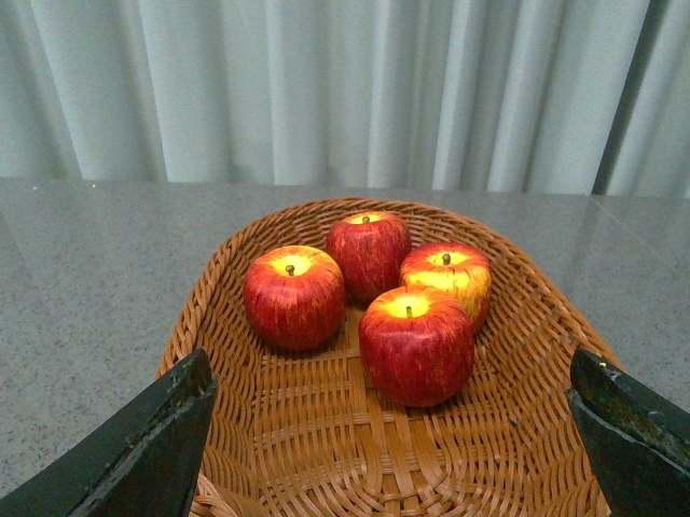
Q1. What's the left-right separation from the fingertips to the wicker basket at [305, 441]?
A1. In the left-right direction, the wicker basket at [305, 441] is displaced from the claw by 3.1 cm left.

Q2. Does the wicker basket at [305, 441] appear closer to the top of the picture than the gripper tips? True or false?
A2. False.

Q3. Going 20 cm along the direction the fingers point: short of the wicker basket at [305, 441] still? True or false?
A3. False

